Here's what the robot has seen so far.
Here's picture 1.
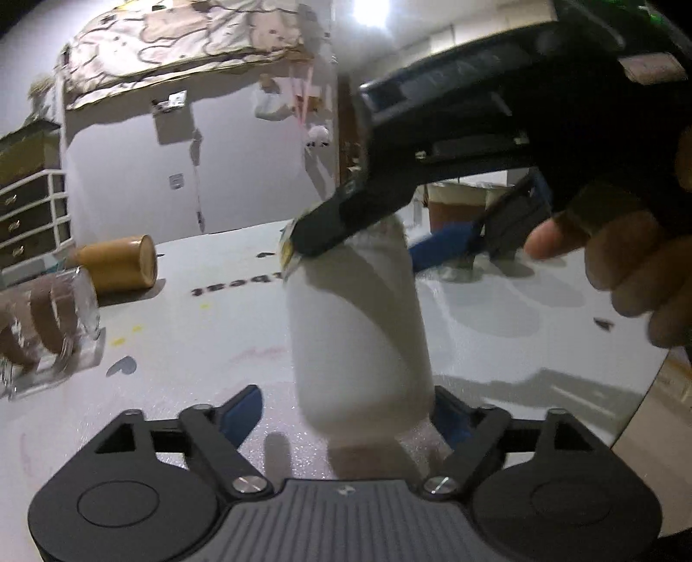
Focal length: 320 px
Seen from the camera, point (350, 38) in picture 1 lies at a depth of 185 cm.
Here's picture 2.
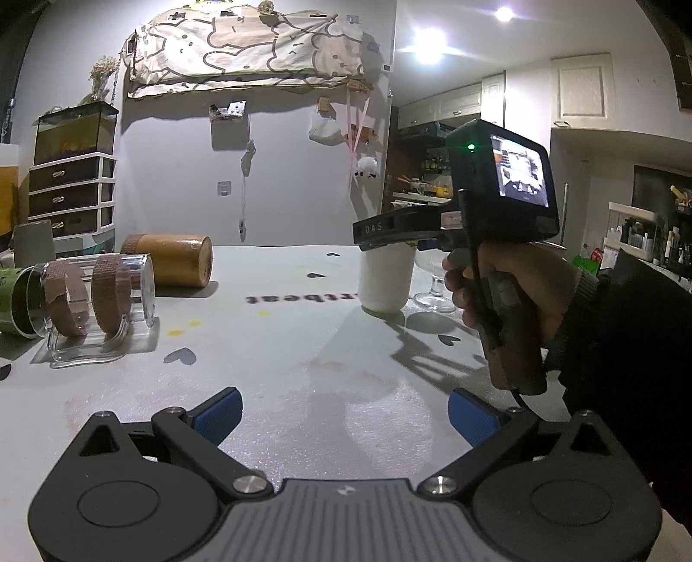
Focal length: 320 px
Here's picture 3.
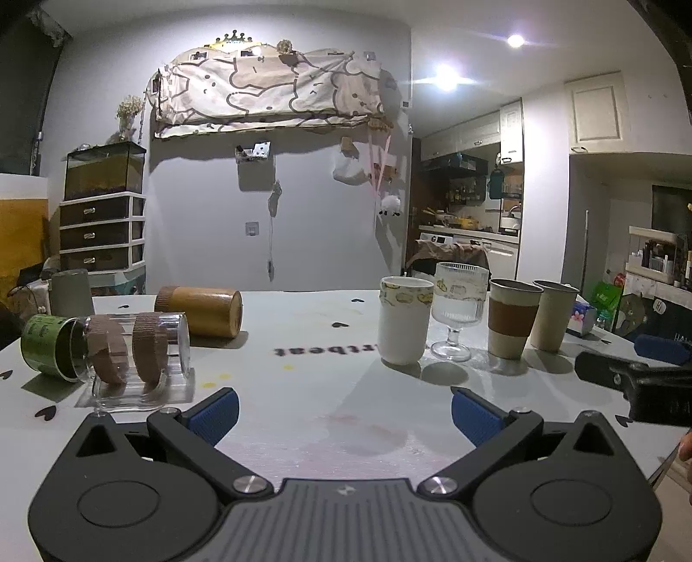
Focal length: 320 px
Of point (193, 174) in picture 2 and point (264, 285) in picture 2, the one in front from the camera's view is point (264, 285) in picture 2.
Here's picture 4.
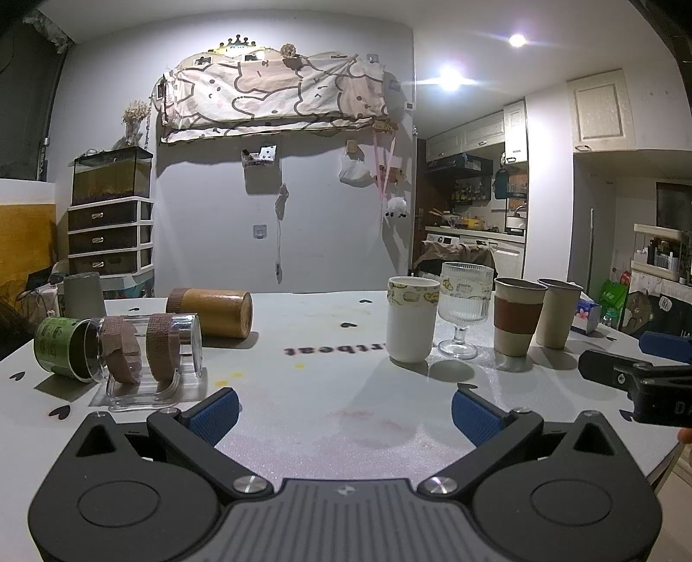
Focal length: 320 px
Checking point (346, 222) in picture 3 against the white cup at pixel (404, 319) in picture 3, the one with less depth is the white cup at pixel (404, 319) in picture 3.
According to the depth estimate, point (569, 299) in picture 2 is 16 cm from the camera.
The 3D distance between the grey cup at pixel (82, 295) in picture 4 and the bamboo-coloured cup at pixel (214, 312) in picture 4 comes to 21 cm.
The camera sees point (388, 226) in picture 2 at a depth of 24 cm.
